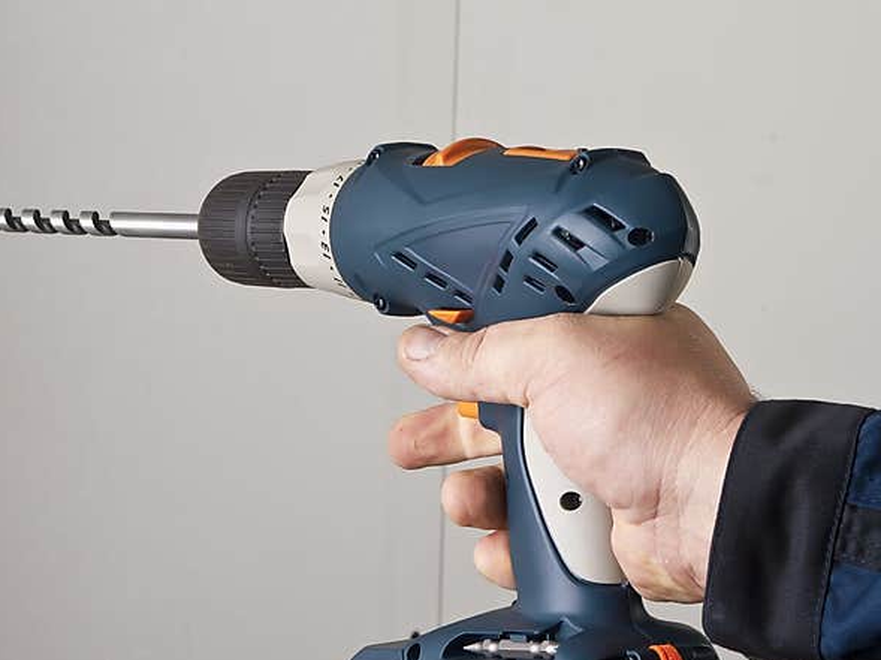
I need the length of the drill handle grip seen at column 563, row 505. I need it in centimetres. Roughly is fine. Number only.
11
